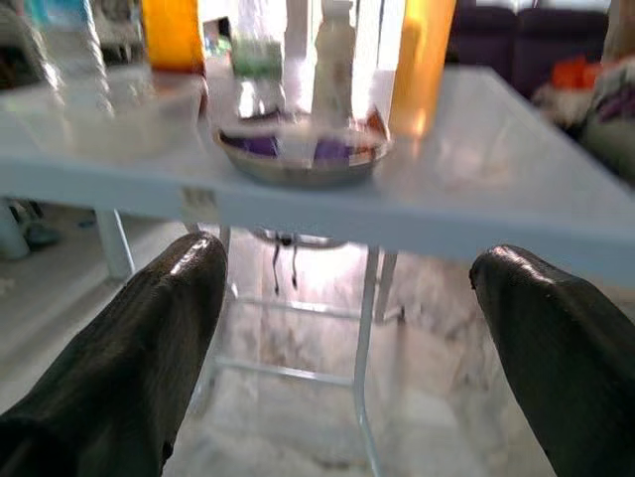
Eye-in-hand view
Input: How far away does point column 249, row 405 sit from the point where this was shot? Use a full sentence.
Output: The z-distance from the camera to point column 249, row 405 is 0.980 metres.
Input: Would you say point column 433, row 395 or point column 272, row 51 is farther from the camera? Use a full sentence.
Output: Between point column 433, row 395 and point column 272, row 51, the greater distance from the camera belongs to point column 433, row 395.
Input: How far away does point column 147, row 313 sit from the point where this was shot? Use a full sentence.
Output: The estimated depth of point column 147, row 313 from the camera is 0.065 metres.
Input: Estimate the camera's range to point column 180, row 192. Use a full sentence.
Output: By my estimate, point column 180, row 192 is 0.349 metres from the camera.
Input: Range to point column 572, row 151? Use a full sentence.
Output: The depth of point column 572, row 151 is 0.455 metres.
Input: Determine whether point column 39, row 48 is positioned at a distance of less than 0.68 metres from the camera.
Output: yes
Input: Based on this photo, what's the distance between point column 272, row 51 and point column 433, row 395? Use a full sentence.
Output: Measured point to point, point column 272, row 51 and point column 433, row 395 are 0.916 metres apart.
